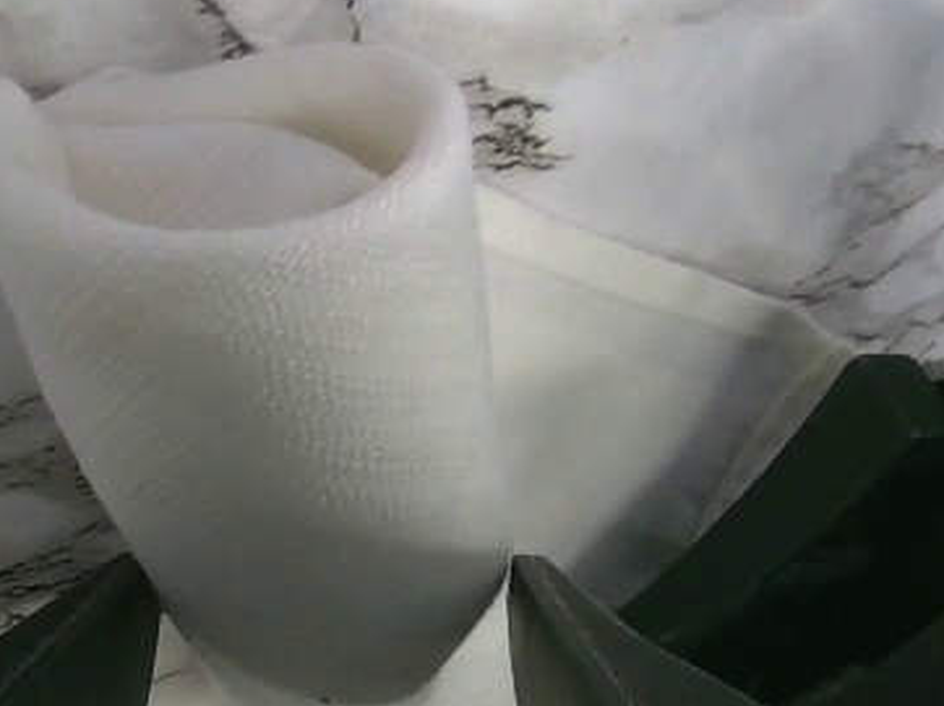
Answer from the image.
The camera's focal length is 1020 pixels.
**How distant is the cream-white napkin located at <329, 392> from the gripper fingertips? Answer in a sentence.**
Right now, the cream-white napkin located at <329, 392> is 0.05 metres from the gripper tips.

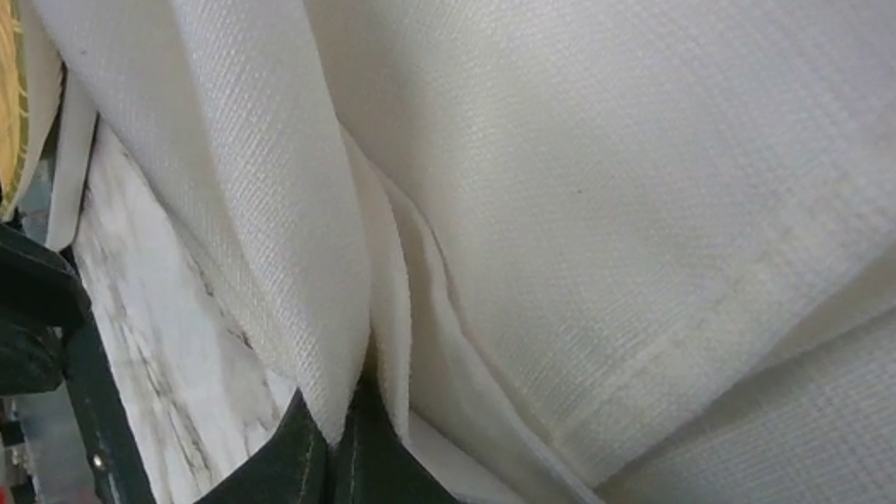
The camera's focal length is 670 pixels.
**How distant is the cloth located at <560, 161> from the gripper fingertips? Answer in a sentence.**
Right now, the cloth located at <560, 161> is 0.07 metres from the gripper tips.

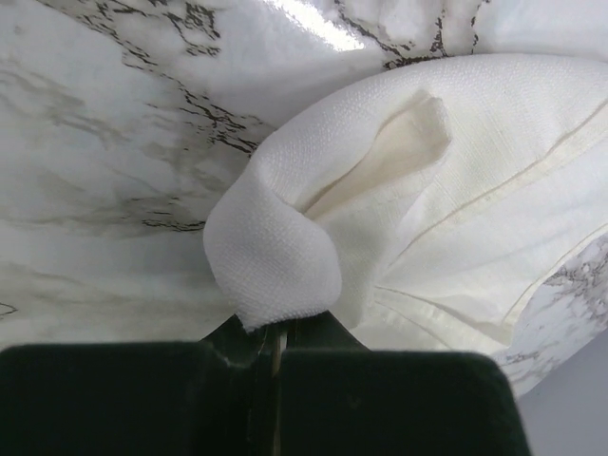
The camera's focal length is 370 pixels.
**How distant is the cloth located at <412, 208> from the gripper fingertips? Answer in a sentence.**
Right now, the cloth located at <412, 208> is 0.06 metres from the gripper tips.

